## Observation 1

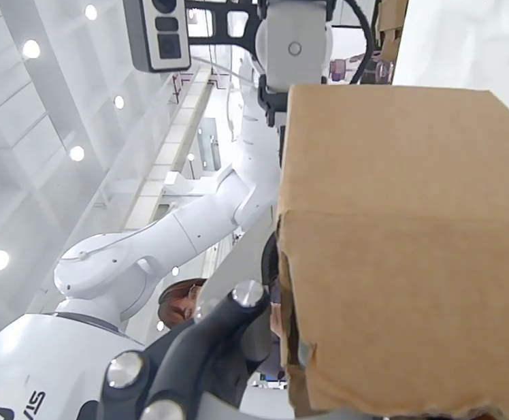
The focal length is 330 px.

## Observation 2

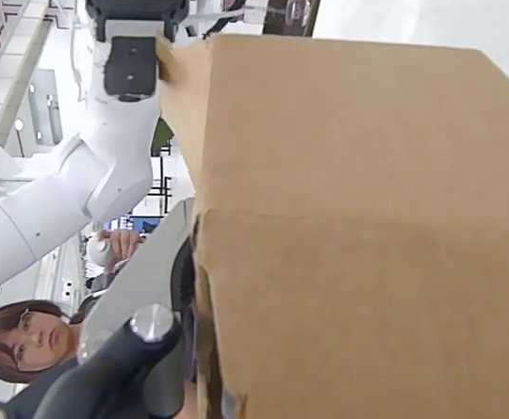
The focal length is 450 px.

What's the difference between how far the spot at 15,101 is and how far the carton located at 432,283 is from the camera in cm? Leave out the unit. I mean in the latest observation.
588.7
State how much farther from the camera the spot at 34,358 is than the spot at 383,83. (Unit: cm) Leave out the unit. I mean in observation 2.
91.7
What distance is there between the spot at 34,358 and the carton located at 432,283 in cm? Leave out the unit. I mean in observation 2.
116.4
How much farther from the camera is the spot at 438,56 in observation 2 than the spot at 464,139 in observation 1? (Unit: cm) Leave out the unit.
3.9
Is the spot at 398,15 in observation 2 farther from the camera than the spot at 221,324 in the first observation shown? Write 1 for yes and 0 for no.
1
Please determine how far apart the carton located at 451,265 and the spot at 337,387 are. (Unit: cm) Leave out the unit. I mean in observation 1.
3.4
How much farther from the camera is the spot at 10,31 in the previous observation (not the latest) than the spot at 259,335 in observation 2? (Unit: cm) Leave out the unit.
447.6
